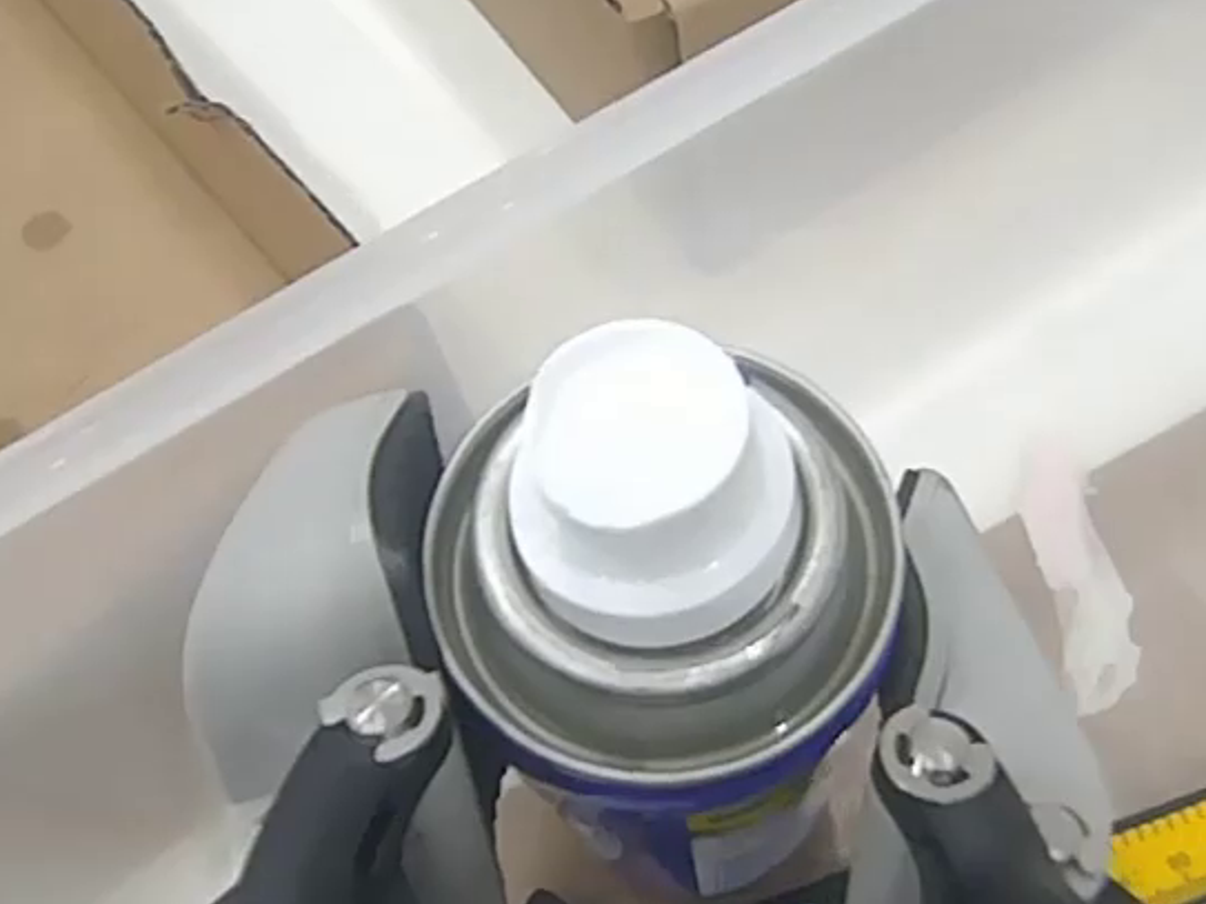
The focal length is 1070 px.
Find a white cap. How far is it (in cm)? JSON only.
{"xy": [651, 478], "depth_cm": 9.1}
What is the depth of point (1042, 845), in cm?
8.7
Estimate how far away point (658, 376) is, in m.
0.095
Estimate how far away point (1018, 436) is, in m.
0.205
